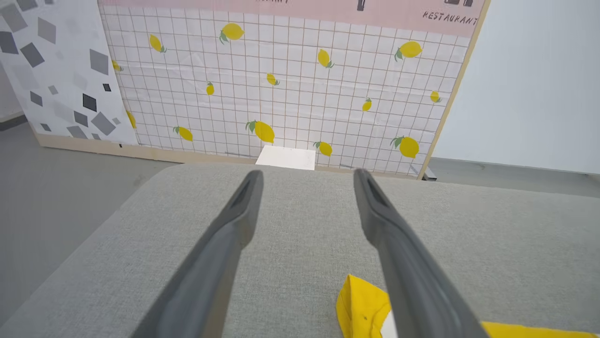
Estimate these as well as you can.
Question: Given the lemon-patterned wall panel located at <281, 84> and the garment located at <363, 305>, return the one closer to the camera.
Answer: garment

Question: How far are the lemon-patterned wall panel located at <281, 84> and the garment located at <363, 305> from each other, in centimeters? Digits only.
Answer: 75.5

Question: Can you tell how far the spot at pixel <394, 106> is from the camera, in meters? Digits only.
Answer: 0.840

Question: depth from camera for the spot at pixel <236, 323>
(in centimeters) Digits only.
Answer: 20.5

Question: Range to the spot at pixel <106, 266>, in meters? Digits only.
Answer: 0.251

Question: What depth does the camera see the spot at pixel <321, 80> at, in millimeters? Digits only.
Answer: 810

